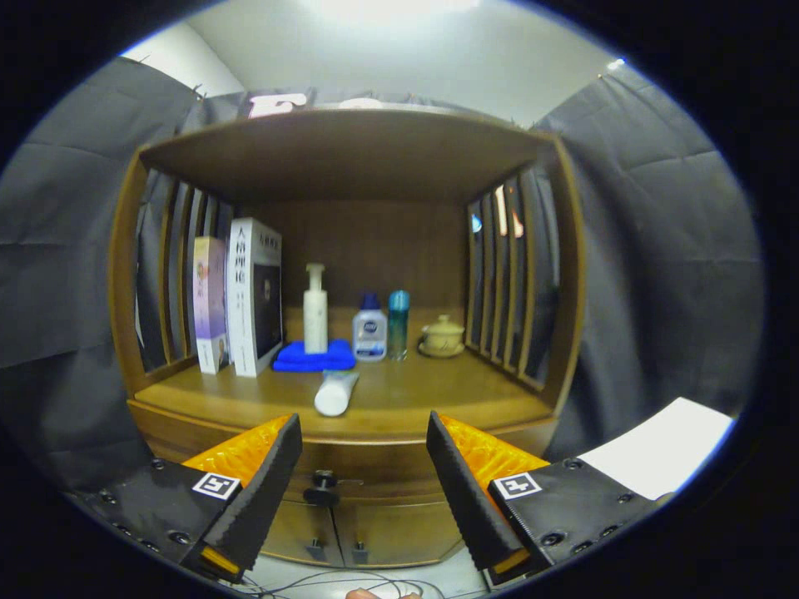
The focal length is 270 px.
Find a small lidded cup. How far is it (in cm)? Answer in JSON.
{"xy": [443, 336], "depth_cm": 49.9}
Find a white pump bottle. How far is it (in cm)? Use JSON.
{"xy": [315, 310], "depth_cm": 48.4}
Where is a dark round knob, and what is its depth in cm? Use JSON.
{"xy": [323, 480], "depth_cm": 22.9}
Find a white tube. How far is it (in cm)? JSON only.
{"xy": [336, 393], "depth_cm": 28.0}
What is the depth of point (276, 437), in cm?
11.0
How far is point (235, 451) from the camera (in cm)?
9.3
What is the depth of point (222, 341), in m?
0.40
